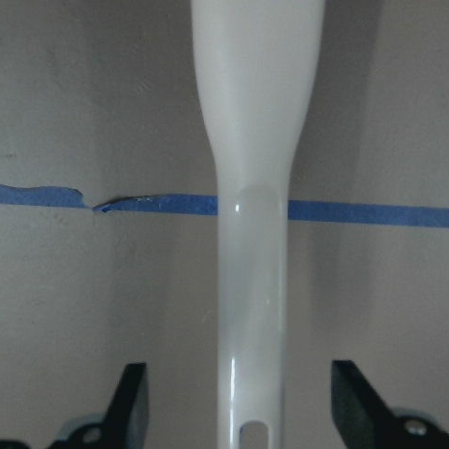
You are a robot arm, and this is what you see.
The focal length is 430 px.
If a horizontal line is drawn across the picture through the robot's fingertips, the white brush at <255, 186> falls above it.
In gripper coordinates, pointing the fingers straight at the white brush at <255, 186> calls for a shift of 0.8 cm right and 7.2 cm up.
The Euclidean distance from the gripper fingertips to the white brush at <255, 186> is 7.5 cm.
